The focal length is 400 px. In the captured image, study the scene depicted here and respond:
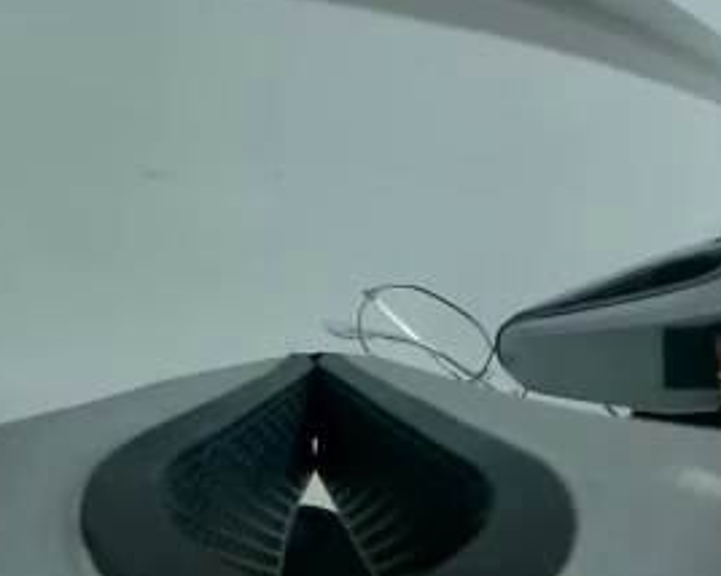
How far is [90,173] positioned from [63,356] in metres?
0.26

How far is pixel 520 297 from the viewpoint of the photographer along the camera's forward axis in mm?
835

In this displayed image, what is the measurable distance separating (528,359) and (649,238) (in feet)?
3.92

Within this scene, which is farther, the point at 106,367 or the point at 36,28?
the point at 106,367

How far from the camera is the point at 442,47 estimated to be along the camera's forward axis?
2.029 feet

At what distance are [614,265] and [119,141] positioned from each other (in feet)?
3.64

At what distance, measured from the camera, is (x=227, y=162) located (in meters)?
0.52

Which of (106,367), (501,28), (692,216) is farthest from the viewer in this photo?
(692,216)

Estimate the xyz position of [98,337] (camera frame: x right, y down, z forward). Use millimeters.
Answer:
(-351, 86, 507)

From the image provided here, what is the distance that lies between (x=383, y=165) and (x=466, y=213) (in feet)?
0.64

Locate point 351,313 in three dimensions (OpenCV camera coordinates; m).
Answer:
(-0.015, 0.042, 0.669)

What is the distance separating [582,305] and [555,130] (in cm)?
79.9

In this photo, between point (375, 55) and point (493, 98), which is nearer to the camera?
point (375, 55)

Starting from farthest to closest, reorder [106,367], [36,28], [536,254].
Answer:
[536,254], [106,367], [36,28]

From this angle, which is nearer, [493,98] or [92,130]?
[92,130]

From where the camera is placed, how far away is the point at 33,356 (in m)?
0.47

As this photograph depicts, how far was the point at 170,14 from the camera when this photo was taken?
1.400 feet

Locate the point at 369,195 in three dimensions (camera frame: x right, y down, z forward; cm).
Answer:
(1.6, -14.4, 62.8)

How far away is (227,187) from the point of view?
1.741ft

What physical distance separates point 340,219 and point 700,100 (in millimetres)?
1434

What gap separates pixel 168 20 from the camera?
1.404 feet

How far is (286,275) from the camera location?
60.4 cm

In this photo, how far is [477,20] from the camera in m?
0.64
